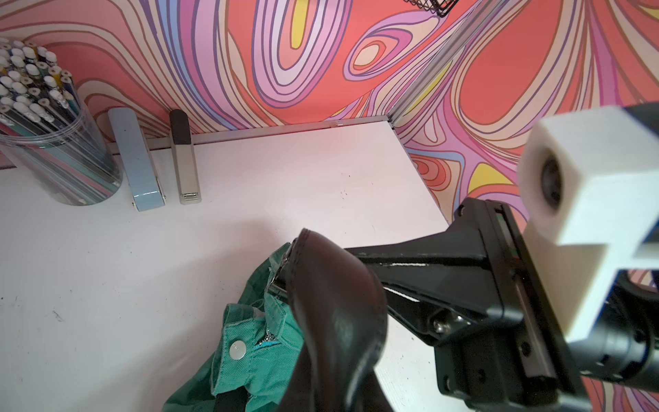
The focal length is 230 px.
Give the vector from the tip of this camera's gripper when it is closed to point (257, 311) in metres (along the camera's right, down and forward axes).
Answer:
(-0.095, 0.080, 0.201)

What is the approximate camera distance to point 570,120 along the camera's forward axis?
0.076 metres

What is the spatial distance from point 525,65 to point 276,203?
0.640 meters

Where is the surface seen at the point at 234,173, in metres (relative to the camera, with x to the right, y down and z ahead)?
(-0.194, -0.055, 0.465)

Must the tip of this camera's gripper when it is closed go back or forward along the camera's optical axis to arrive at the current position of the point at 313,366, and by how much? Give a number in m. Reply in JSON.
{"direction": "back", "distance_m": 0.028}

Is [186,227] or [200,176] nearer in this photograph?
[186,227]

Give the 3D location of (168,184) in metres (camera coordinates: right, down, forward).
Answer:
(-0.285, -0.030, 0.403)

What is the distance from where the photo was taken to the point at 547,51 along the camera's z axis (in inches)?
19.68

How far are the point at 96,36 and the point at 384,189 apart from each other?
58.7 centimetres

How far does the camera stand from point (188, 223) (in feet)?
1.290

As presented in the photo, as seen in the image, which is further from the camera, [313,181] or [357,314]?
[313,181]

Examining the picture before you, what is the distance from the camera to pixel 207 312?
13.97 inches

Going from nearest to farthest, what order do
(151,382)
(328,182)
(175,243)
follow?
(151,382) → (175,243) → (328,182)

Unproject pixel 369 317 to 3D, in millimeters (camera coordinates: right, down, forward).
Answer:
(11, 31, 67)

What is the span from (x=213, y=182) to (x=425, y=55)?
2.050ft

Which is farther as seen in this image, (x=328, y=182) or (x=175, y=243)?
(x=328, y=182)

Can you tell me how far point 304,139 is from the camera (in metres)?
0.585

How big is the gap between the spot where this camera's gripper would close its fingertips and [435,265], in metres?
0.065

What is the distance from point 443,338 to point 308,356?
0.339ft

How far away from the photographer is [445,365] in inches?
5.52

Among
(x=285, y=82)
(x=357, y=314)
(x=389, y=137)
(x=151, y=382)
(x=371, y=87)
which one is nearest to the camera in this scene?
(x=357, y=314)

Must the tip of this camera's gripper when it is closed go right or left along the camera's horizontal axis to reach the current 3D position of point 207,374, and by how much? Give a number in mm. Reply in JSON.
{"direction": "left", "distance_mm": 165}

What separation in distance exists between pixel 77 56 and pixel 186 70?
0.405 feet

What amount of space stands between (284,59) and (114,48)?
252 millimetres

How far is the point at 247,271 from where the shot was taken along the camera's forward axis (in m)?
0.403

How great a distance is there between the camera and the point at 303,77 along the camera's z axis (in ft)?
1.657

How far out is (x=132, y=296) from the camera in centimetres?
32.5
